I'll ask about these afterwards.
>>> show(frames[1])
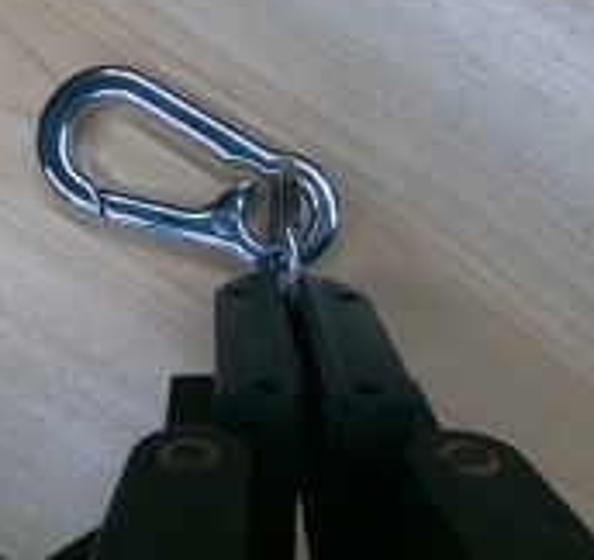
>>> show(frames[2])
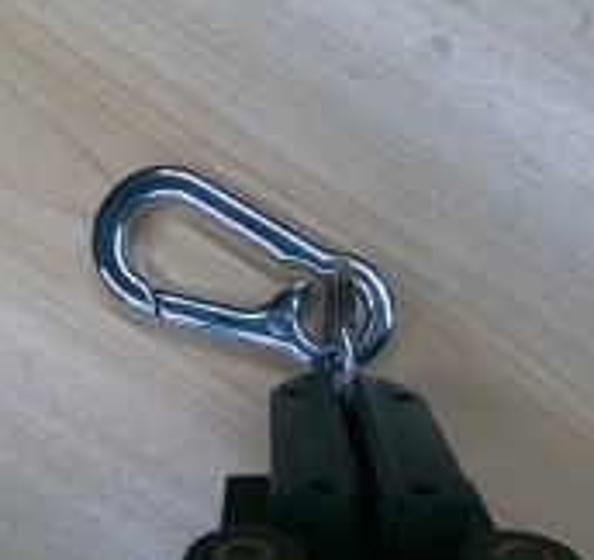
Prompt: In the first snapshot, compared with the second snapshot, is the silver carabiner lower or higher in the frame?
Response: higher

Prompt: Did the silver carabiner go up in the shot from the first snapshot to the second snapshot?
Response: no

